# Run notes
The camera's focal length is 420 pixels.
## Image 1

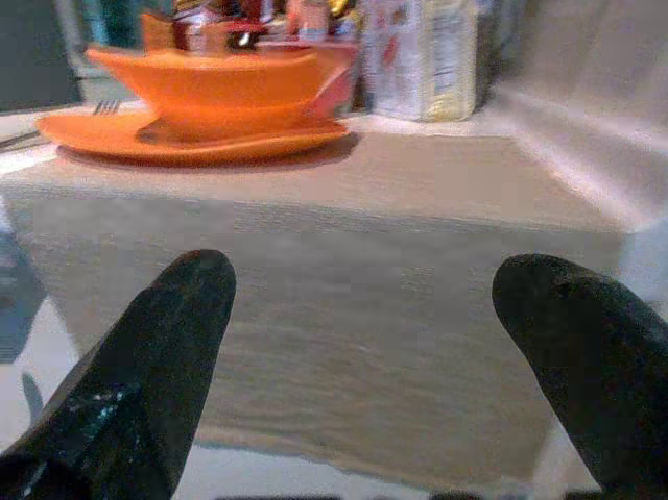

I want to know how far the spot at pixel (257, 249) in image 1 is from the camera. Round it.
21 centimeters
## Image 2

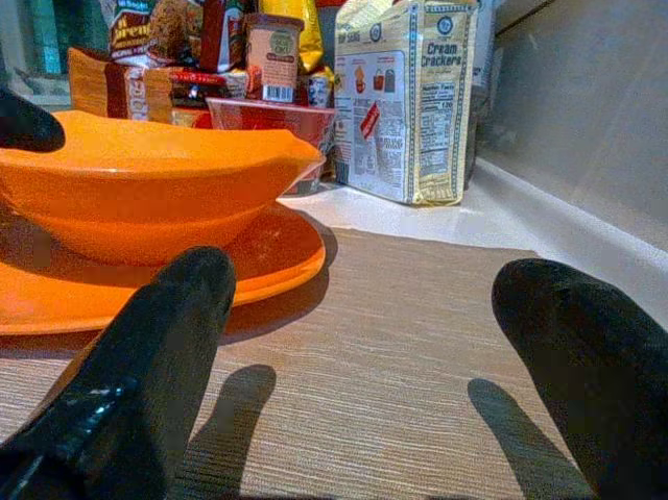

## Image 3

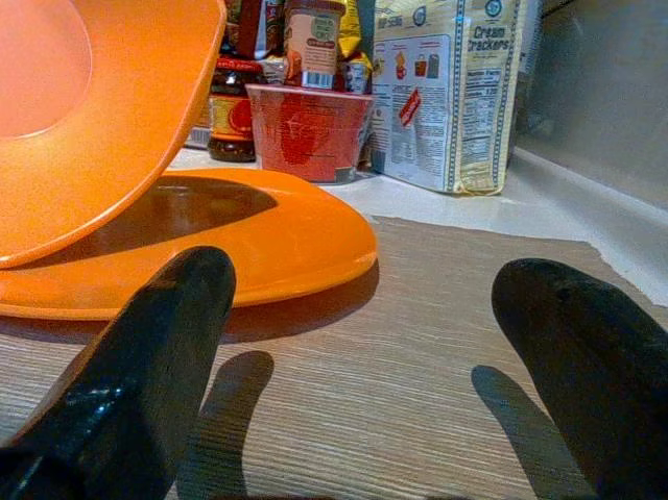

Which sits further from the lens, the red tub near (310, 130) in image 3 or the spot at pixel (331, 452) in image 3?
The red tub near (310, 130) in image 3
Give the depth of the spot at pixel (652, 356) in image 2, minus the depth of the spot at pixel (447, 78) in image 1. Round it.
-42 centimeters
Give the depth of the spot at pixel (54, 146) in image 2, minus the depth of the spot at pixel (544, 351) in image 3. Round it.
6 centimeters
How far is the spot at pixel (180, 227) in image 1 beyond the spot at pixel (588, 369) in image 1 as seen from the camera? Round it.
15 centimeters
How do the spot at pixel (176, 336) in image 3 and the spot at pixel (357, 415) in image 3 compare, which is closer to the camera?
The spot at pixel (176, 336) in image 3
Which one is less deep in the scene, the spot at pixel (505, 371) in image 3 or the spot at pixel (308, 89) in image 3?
The spot at pixel (505, 371) in image 3
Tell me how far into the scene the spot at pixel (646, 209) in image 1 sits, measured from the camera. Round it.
18 centimeters
